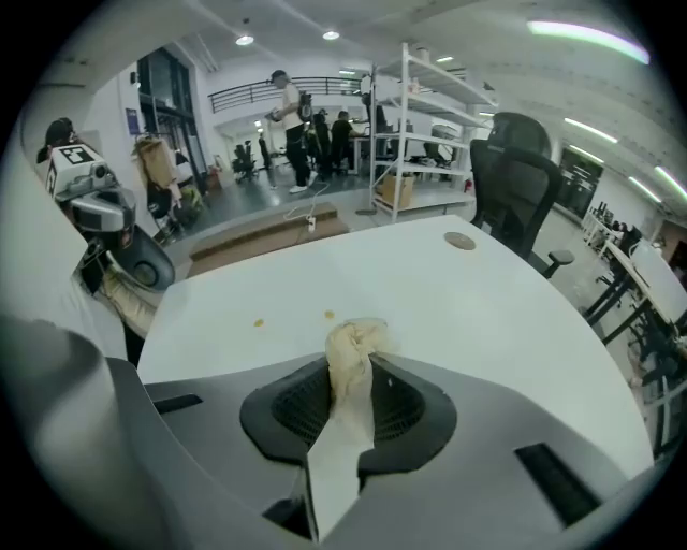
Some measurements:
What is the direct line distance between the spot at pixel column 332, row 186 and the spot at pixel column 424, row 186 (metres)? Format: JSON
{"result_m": 1.68}
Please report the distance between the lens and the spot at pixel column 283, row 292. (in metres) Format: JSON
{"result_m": 0.18}
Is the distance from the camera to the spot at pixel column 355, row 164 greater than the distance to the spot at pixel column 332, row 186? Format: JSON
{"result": true}
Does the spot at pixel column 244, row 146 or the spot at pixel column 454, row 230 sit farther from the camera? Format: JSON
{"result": "spot at pixel column 244, row 146"}
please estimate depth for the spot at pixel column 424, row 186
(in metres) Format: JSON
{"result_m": 2.63}
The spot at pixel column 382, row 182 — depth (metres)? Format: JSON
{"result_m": 1.95}
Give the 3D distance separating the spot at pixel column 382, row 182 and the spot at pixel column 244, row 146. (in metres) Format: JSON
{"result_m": 3.71}
